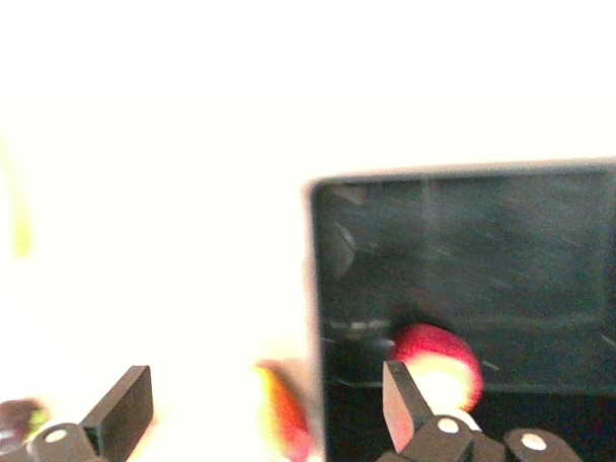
Trading the positions of the dark purple fruit located at (14, 417) and the red-yellow mango-like fruit located at (283, 421), which of them, the red-yellow mango-like fruit located at (283, 421) or the dark purple fruit located at (14, 417), moves to the left?
the red-yellow mango-like fruit

If the red-yellow mango-like fruit located at (283, 421) were nudged slightly to the left from the camera's view, would the red-yellow mango-like fruit located at (283, 421) and the dark purple fruit located at (14, 417) end up further apart or closer together?
closer together

